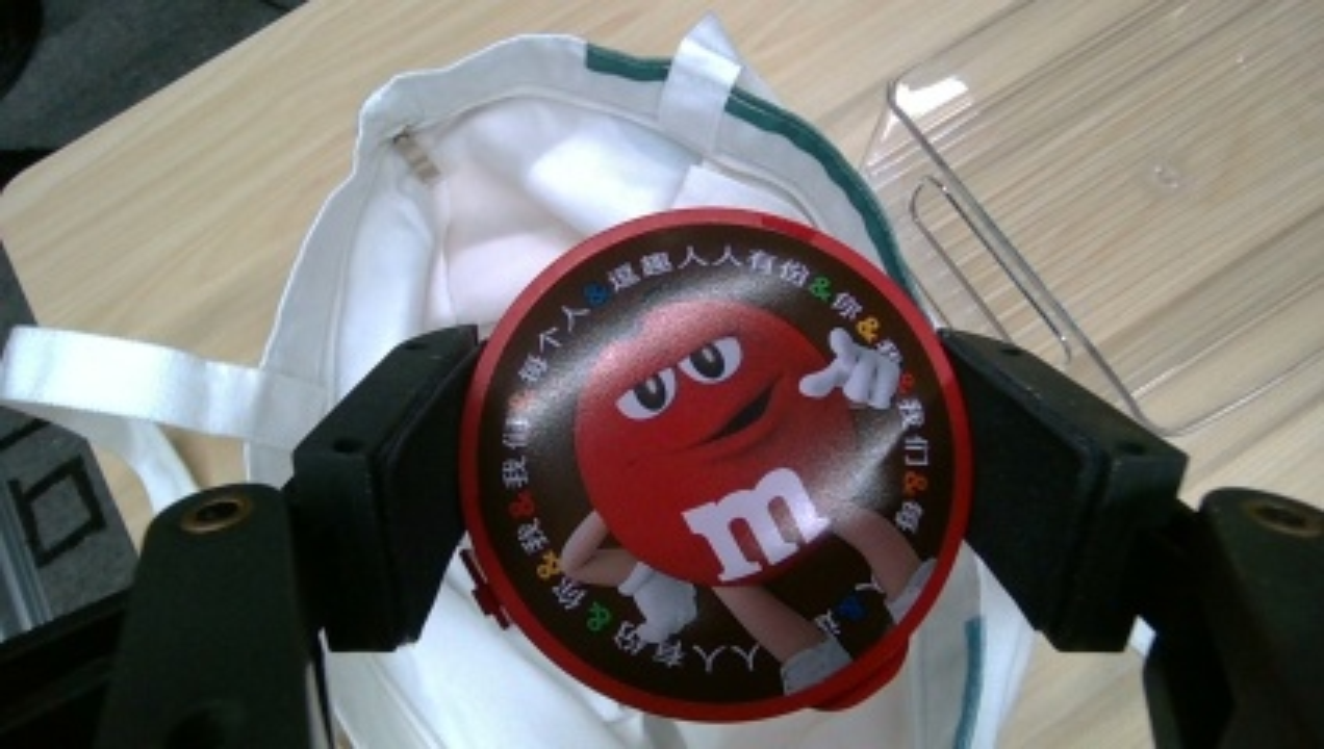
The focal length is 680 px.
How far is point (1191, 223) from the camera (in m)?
0.31
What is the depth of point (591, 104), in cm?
26.3
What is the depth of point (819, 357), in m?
0.09
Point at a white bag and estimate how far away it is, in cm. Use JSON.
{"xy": [544, 141], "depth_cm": 27.9}
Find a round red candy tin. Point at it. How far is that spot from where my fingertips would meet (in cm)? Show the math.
Where the fingertips would meet: at (722, 386), depth ~ 11.2 cm
Round red candy tin: at (713, 479), depth ~ 8.4 cm
Ahead = object depth - fingertip depth = 8.4 - 11.2 = -2.8 cm
Right of the fingertips ~ -0.4 cm
Down from the fingertips ~ 1.1 cm
Distance = sqrt(ahead**2 + right**2 + down**2) = sqrt((-2.8)**2 + (-0.4)**2 + 1.1**2) = 3.0 cm
